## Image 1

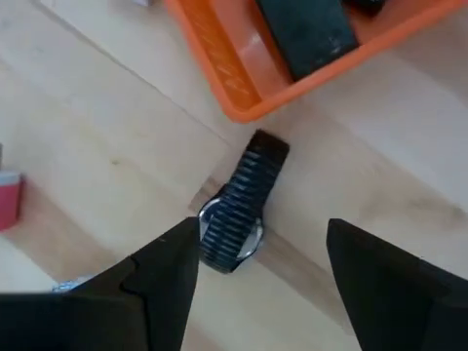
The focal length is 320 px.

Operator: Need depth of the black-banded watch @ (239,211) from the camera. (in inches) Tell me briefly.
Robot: 5.9 inches.
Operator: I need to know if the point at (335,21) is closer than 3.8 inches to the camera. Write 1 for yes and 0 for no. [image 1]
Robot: 0
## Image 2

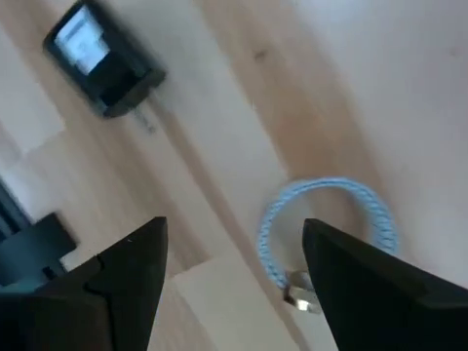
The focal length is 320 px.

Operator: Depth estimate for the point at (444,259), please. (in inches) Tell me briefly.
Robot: Around 6.7 inches.
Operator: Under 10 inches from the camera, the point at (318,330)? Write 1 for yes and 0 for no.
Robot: 1
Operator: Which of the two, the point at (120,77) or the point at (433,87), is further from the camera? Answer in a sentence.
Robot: The more distant is the point at (433,87).
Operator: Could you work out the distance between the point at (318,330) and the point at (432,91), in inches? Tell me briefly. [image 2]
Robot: About 5.4 inches.
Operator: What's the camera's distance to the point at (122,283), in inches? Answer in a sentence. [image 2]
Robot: It's about 2.5 inches away.
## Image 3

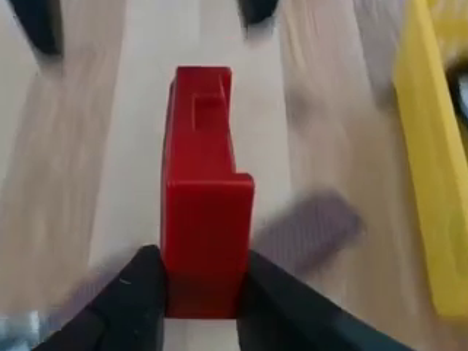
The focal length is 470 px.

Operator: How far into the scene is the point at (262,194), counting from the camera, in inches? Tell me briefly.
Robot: 8.5 inches from the camera.
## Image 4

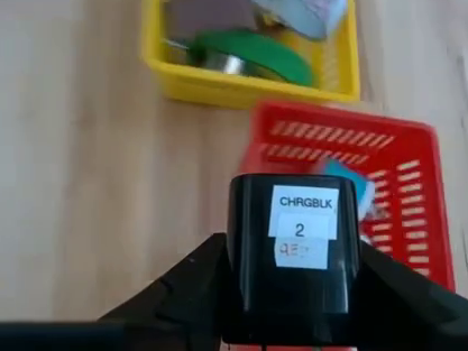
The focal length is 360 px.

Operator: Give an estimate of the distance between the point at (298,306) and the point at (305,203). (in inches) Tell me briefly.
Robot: Close to 0.9 inches.
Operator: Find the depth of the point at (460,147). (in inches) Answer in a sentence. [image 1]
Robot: I'd say 6.1 inches.
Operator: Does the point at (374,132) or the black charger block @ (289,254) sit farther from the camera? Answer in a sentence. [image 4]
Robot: It's the point at (374,132).
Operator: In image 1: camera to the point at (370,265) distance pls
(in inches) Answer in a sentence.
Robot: The depth is 3.1 inches.
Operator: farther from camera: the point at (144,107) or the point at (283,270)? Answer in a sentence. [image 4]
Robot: The farther one is the point at (144,107).
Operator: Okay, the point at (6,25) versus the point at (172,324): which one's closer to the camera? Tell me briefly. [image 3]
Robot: The point at (172,324).
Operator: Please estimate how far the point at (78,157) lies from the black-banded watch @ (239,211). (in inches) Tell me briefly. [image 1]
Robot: Close to 4.3 inches.
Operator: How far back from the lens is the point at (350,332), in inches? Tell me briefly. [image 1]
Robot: Maybe 6.7 inches.
